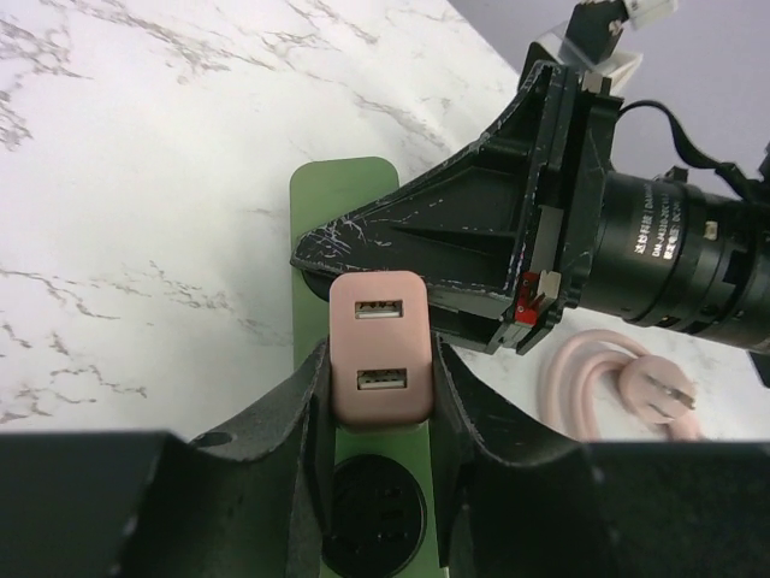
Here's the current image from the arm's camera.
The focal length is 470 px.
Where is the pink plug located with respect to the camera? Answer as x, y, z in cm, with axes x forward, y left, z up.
(12.0, 0.3, -1.4)
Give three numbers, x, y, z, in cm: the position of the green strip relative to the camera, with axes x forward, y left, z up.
(19.8, 2.0, 3.8)
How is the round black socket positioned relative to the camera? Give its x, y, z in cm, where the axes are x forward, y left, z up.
(13.3, 0.5, -6.5)
